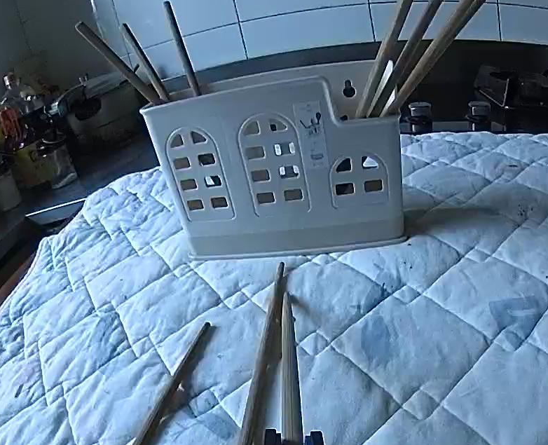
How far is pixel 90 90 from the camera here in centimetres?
96.9

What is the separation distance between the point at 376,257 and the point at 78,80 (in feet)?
3.91

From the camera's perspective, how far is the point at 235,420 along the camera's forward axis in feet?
0.71

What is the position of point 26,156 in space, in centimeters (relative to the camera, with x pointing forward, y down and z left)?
(86.0, -18.1, 54.8)

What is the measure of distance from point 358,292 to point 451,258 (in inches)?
3.26

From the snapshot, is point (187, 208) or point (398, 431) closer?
point (398, 431)

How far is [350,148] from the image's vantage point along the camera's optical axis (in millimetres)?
314

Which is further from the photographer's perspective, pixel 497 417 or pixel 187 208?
pixel 187 208

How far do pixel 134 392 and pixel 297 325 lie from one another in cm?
11.6

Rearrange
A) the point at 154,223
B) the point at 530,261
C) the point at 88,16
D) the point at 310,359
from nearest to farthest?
the point at 310,359 → the point at 530,261 → the point at 154,223 → the point at 88,16

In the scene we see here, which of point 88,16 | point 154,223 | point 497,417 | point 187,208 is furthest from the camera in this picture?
point 88,16

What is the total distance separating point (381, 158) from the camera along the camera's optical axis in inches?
12.49

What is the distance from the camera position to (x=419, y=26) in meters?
0.24

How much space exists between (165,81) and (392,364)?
1092 millimetres

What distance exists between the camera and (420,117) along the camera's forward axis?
2.321 ft

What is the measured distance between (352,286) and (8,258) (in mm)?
705

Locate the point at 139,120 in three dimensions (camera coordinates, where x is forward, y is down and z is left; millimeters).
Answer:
(1093, -284, 351)

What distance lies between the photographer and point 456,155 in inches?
19.49

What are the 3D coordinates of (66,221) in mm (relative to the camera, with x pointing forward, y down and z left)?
(756, -20, 391)

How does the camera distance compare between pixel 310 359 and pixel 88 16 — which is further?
pixel 88 16

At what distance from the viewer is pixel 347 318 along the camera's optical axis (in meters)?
0.27

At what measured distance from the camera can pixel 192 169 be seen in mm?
342

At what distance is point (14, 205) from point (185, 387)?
83.8 cm
